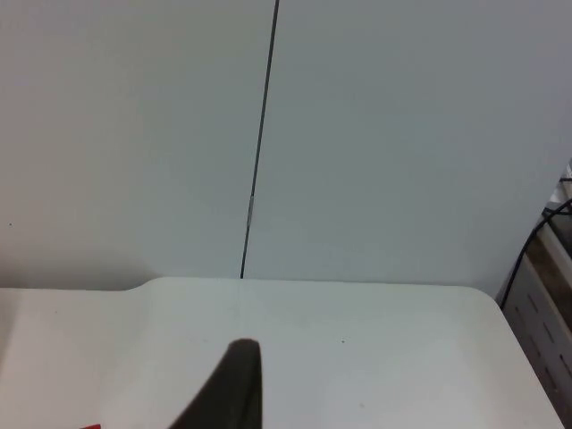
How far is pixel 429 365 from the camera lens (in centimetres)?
69.3

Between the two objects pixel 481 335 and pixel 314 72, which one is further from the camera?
pixel 481 335

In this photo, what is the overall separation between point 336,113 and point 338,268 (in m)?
0.256

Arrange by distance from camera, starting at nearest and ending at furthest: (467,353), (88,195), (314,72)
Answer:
(314,72)
(88,195)
(467,353)

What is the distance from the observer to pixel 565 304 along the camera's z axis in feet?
3.303

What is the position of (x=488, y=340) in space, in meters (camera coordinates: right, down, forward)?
(0.276, 0.150, 0.744)

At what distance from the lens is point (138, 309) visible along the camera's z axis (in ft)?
2.289

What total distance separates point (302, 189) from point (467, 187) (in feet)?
0.696

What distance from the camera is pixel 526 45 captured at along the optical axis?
56.9cm

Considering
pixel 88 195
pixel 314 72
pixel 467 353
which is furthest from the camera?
pixel 467 353

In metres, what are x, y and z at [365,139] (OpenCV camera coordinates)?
(0.093, -0.104, 0.628)

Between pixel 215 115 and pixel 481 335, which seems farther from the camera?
pixel 481 335

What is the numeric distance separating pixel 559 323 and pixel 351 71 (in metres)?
0.720

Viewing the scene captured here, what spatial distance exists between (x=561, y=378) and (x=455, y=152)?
0.601 meters

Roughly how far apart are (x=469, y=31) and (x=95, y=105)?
388mm

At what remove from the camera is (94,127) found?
58.5cm

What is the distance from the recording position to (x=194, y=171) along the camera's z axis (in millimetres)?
634

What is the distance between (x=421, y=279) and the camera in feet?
2.665

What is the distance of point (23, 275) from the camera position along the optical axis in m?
0.721

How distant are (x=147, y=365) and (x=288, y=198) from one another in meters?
0.258

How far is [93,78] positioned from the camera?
1.792ft

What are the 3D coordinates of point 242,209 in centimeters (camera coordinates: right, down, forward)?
(-5.3, -2.6, 68.2)
